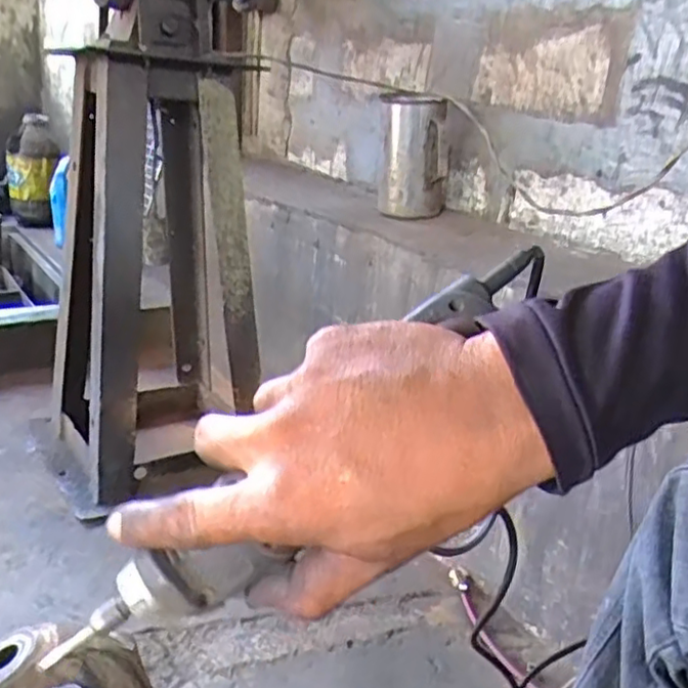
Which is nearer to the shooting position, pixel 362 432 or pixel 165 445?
pixel 362 432

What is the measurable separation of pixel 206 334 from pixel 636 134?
1.066 metres

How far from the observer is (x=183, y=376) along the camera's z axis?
174.6 centimetres

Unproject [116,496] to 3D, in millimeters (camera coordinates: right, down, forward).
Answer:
(-420, 280, 1274)

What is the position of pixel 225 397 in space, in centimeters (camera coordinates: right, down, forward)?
(-30.1, 13.7, 175.8)

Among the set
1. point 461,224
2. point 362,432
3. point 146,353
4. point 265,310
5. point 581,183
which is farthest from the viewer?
point 146,353

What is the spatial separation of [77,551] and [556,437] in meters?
1.075

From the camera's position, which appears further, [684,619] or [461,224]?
[461,224]

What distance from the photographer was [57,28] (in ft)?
7.898

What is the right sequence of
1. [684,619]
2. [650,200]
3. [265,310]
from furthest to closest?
[265,310] → [650,200] → [684,619]

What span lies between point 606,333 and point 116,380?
44.11 inches

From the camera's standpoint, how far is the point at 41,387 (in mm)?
1719

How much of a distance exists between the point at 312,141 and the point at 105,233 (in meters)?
0.722

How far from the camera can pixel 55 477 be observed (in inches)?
53.38

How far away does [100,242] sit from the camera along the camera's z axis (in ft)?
3.887

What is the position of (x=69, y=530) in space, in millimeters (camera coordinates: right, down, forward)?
(-472, 321, 1186)

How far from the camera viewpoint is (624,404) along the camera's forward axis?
0.803 ft

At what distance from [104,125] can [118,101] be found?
4.6 centimetres

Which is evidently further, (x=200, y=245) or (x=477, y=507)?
(x=200, y=245)

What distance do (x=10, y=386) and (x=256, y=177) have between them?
0.817 metres

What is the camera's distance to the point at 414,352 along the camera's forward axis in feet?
0.842

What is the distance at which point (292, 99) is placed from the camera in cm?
181.8

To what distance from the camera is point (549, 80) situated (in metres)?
1.111
